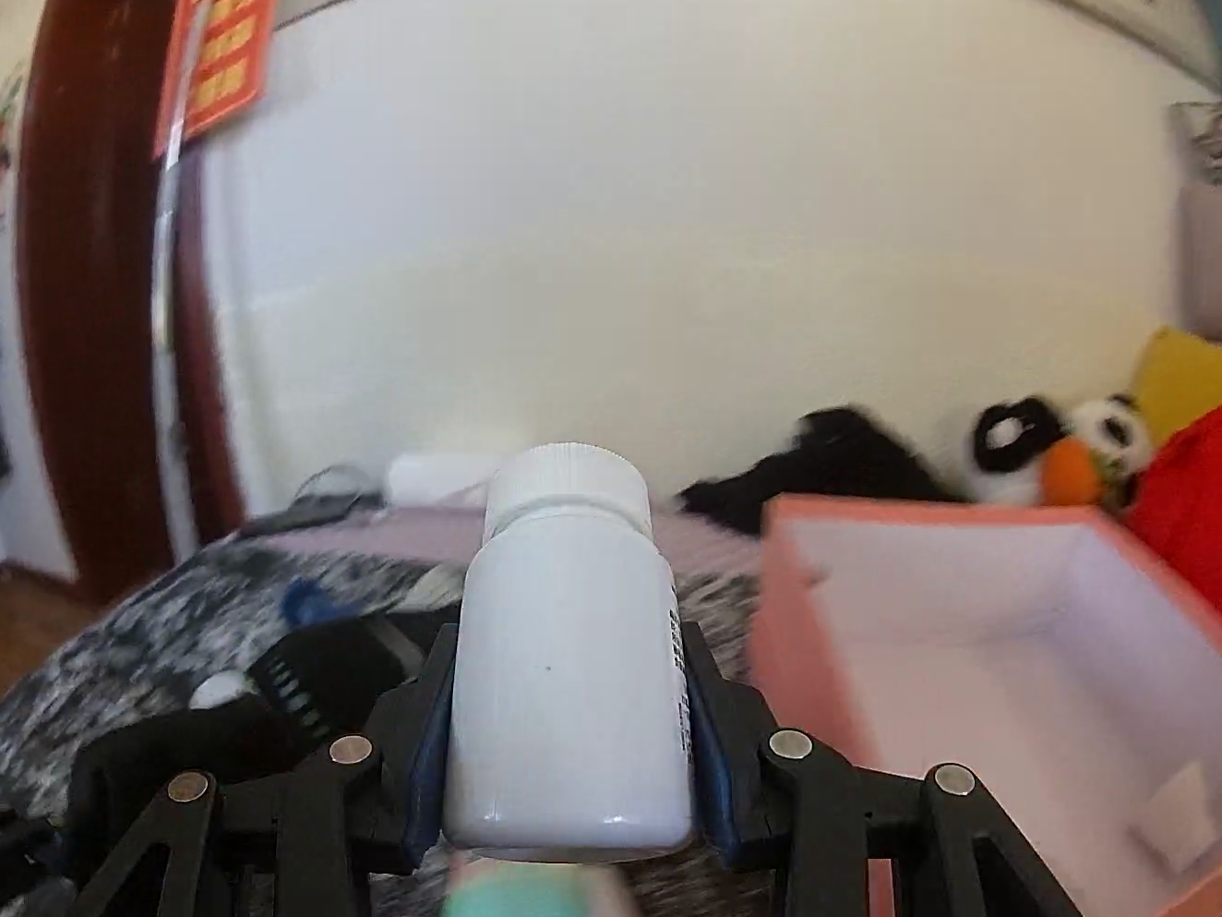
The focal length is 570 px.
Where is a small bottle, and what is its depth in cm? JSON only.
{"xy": [569, 725], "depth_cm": 8.0}
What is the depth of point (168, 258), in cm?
73.5
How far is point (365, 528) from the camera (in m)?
0.669
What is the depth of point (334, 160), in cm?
68.4
